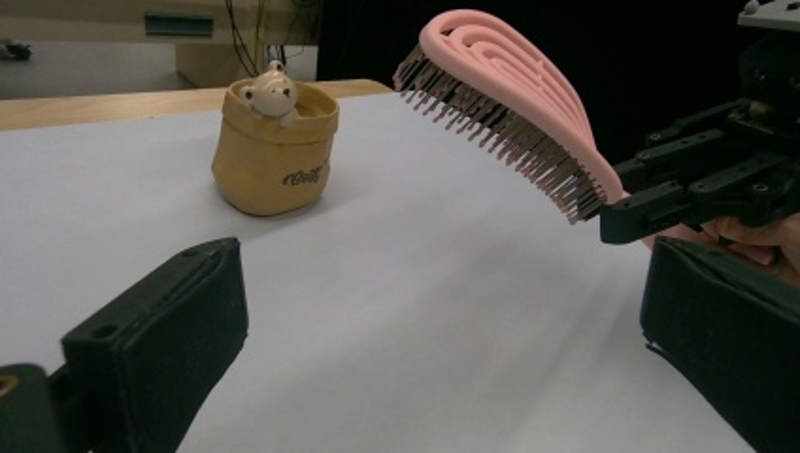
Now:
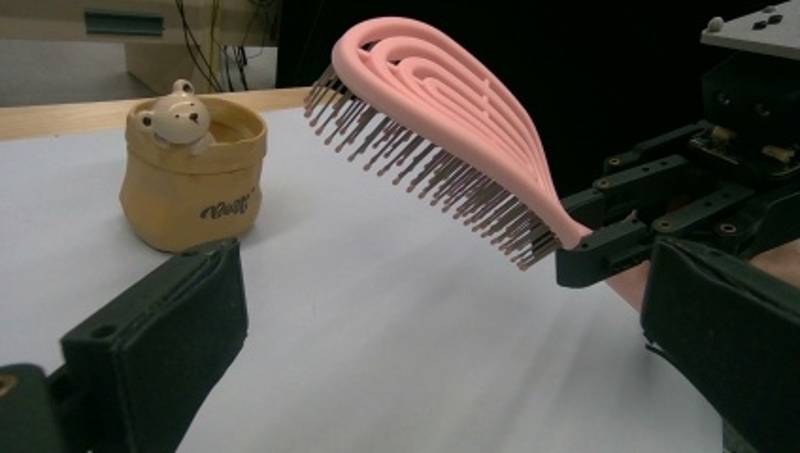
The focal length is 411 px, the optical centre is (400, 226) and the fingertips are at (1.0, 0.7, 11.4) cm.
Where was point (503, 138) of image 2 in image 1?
[555, 108]
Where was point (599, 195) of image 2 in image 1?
[640, 164]
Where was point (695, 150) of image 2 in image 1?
[733, 123]
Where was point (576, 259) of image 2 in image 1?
[618, 217]
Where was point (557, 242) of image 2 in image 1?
[600, 198]
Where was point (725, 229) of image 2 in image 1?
[757, 188]
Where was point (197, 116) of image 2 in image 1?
[289, 91]
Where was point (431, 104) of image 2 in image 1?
[500, 76]
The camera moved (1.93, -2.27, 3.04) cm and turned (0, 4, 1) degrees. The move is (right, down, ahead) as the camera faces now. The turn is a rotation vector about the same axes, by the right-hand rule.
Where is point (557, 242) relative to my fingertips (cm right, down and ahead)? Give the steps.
In image 1: (600, 198)
Lens distortion: small
With the camera's turn undone = (600, 198) rotated by (0, -4, -1) degrees = (565, 196)
Shift in y = 196 - 242 = -46 px
Pixels from centre = 196 - 226 = -30 px
Depth = (focal length * move down - pixels from centre * move ahead) / shift = (411 * (-2.27) - (-30) * 3.04) / (-46) = (-932.97 - (-91.2)) / (-46) = -841.77 / (-46) = 18.3 cm
Right of the camera = (x - centre x) * depth / focal length = (557 - 400) * 18.3 / 411 = 7.0 cm
Down from the camera = (y - centre y) * depth / focal length = (242 - 226) * 18.3 / 411 = 0.7 cm
Offset = (right, down, depth) - fingertips = (7.0, 0.7, 18.3) - (1.0, 0.7, 11.4) = (6.0, 0.0, 6.9) cm
Between the fingers? no
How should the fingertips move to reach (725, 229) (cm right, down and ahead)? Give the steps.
In image 1: (757, 188)
Lens distortion: small
With the camera's turn undone = (757, 188) rotated by (0, -4, -1) degrees = (709, 184)
Shift in y = 184 - 229 = -45 px
Pixels from centre = 184 - 226 = -42 px
Depth = (focal length * move down - pixels from centre * move ahead) / shift = (411 * (-2.27) - (-42) * 3.04) / (-45) = (-932.97 - (-127.68)) / (-45) = -805.29 / (-45) = 17.9 cm
Right of the camera = (x - centre x) * depth / focal length = (725 - 400) * 17.9 / 411 = 14.2 cm
Down from the camera = (y - centre y) * depth / focal length = (229 - 226) * 17.9 / 411 = 0.1 cm
Offset = (right, down, depth) - fingertips = (14.2, 0.1, 17.9) - (1.0, 0.7, 11.4) = (13.2, -0.6, 6.5) cm
Between the fingers? no
